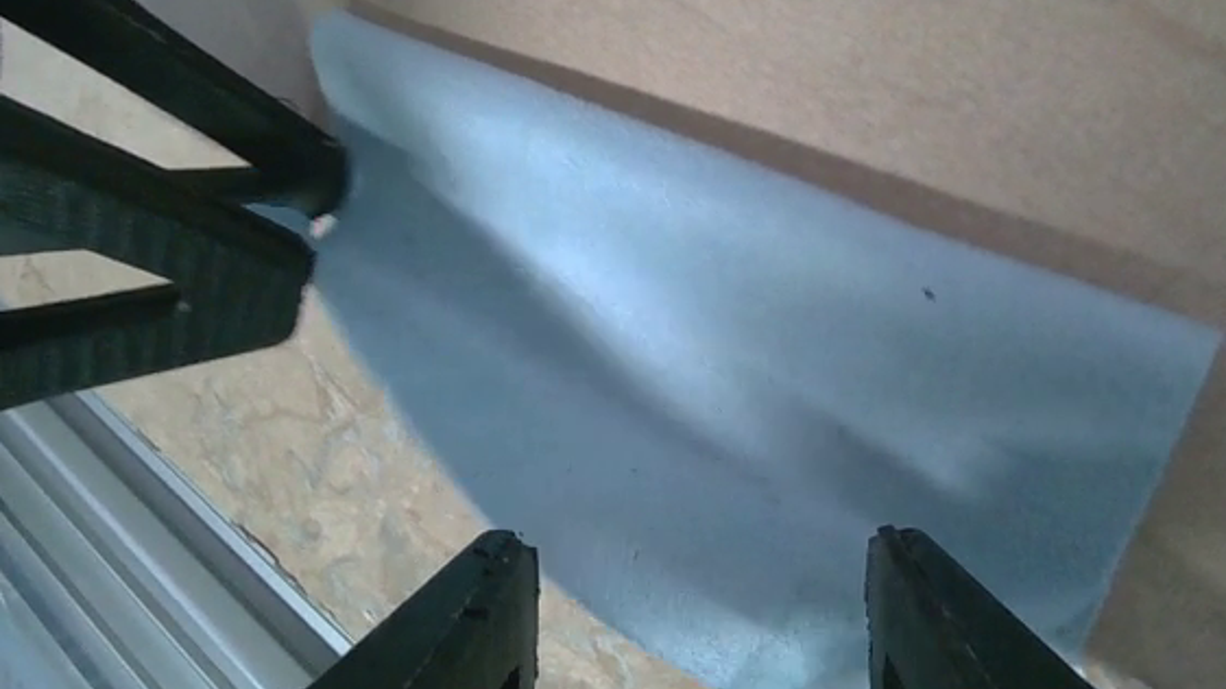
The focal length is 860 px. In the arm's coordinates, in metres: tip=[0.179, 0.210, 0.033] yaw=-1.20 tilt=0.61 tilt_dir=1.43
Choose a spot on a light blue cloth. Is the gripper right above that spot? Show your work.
Light blue cloth: at (690, 367)
Spot straight below the gripper: (795, 503)
Error right in the picture ≈ -0.017 m
Error up in the picture ≈ 0.017 m
Picture right, in the arm's axes = (cos(yaw), sin(yaw)) = (cos(-1.20), sin(-1.20)) = (0.362, -0.932)
Picture up, in the arm's axes = (-sin(yaw), cos(yaw)) = (0.932, 0.362)
Move = error right × picture right + error up × picture up = -0.017 × (0.362, -0.932) + 0.017 × (0.932, 0.362) = (0.010, 0.022) m
Goal = tip + move = (0.179, 0.210) + (0.010, 0.022) = (0.189, 0.232) m
Distance to move = √(0.010² + 0.022²) = 0.024 m
Lined up (within 0.02 m)? 0.024 ≥ 0.02, so no
